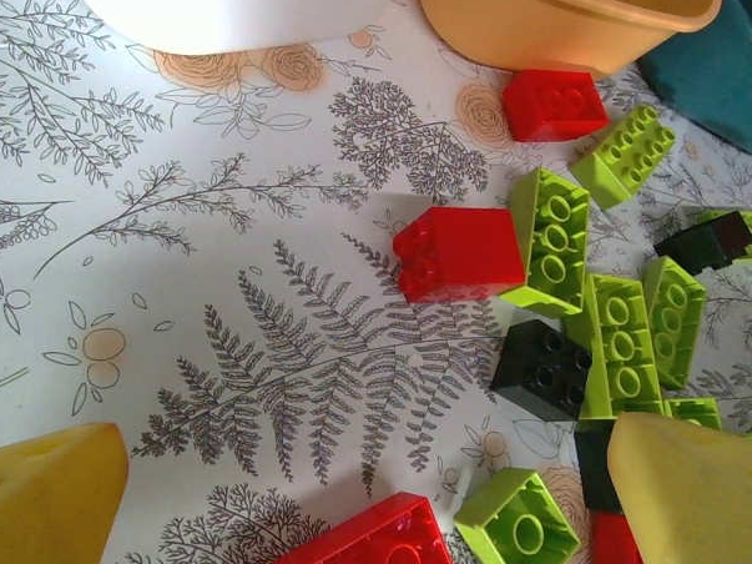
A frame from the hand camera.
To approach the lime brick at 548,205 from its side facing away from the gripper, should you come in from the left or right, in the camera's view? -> Right
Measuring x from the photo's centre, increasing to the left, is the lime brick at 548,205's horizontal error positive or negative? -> Negative
